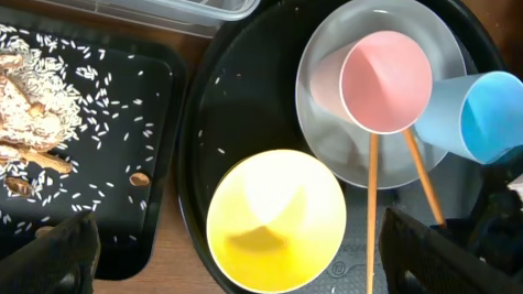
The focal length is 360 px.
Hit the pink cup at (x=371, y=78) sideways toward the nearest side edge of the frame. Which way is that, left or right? Right
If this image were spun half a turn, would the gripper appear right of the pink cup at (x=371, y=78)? Yes
